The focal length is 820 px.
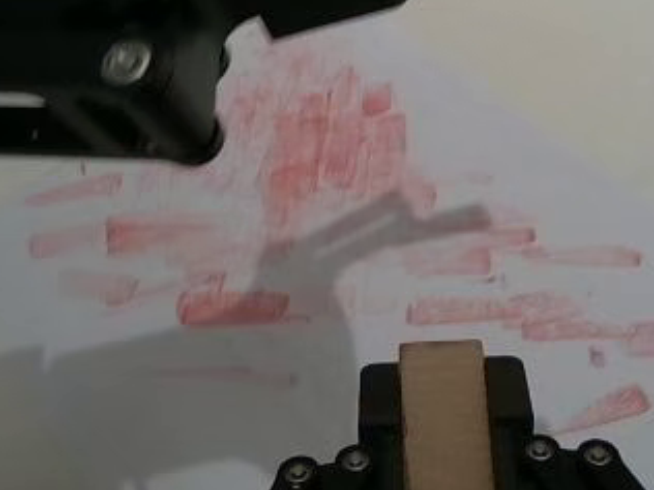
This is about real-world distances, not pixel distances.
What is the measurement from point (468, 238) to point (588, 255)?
0.044m

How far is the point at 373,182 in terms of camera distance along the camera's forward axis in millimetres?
323

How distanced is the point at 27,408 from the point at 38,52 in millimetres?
229

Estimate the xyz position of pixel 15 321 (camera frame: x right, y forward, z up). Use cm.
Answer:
(-11.4, 31.9, -2.8)

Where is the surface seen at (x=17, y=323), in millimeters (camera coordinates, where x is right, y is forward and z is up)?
(-113, 319, -28)

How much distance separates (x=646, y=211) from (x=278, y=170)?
145 mm

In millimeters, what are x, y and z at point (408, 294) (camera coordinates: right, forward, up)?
(30, 295, -17)

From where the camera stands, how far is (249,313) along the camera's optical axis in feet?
0.993

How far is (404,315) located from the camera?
29.1cm

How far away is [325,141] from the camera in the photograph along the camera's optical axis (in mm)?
337

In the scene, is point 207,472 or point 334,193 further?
point 334,193

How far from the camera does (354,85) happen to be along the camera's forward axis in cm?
35.0

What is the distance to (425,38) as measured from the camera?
0.357 meters

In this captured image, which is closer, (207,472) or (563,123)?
(207,472)

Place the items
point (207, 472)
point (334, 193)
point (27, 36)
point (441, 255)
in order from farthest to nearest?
point (334, 193) → point (441, 255) → point (207, 472) → point (27, 36)

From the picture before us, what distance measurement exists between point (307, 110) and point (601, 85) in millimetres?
124

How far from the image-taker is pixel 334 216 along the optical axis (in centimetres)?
31.8

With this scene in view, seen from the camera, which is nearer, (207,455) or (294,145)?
(207,455)

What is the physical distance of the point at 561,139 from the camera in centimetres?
31.7

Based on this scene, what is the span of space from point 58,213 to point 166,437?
110mm

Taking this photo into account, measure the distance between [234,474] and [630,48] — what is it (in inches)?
9.11

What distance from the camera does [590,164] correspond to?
309mm

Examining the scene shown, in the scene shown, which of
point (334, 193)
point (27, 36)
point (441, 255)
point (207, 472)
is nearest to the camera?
point (27, 36)
